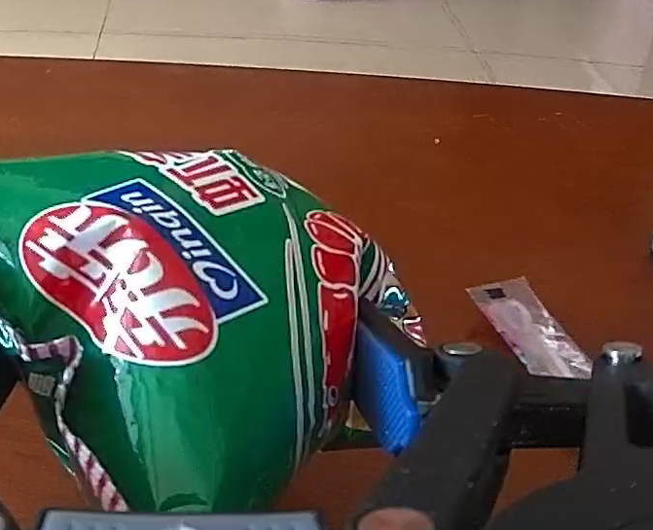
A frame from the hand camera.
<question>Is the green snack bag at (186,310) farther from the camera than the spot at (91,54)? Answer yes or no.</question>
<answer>no</answer>
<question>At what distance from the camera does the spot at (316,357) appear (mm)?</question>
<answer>122 mm</answer>
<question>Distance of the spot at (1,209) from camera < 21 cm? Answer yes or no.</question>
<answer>yes</answer>
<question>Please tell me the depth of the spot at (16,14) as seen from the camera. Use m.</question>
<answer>1.383 m</answer>
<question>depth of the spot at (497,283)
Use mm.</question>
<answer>311 mm</answer>
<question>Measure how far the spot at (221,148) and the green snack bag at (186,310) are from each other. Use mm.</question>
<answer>259 mm</answer>
